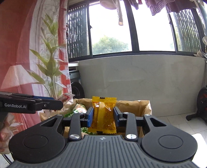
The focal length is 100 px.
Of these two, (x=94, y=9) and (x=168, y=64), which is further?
(x=94, y=9)

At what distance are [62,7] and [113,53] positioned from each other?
1022 millimetres

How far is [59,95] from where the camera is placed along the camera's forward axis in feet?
2.355

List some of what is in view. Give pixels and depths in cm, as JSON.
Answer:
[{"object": "plant", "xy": [51, 64], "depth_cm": 64.1}]

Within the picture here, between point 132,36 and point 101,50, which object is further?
point 101,50

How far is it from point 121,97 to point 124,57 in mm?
590

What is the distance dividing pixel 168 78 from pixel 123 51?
0.810m

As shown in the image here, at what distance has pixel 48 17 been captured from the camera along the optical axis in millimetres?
540

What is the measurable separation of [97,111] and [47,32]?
0.737 m

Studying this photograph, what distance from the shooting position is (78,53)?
1.664m

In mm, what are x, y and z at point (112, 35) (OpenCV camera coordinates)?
(164, -817, 1423)

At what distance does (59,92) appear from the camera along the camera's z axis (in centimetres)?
72.3

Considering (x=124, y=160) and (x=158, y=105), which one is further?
(x=158, y=105)

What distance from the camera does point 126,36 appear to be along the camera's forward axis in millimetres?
1374

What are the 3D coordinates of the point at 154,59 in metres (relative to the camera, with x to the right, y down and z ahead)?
(0.729, -0.363, 1.204)

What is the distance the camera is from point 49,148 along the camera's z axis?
0.040m

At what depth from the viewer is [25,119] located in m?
0.420

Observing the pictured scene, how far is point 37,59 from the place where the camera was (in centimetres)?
52.0
